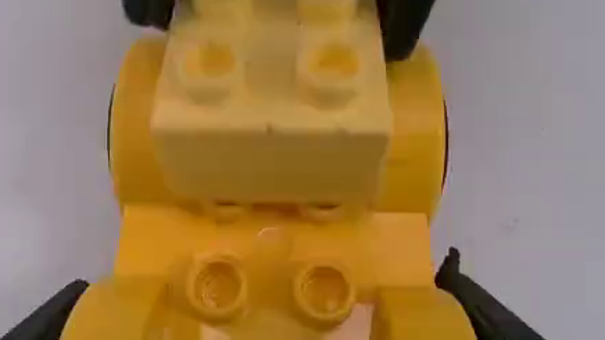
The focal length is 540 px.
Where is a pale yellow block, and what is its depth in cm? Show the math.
Location: (272, 113)
Edge pixels: (158, 83), (387, 87)
Size in the image = sqrt((387 - 158)^2 + (87 - 83)^2) = 229 px
True size: about 3.1 cm
Depth = focal length * true size / size in the image = 540 * 3.1 / 229 = 7.3 cm
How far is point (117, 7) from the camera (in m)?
0.14
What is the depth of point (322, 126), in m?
0.07
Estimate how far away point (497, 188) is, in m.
0.12
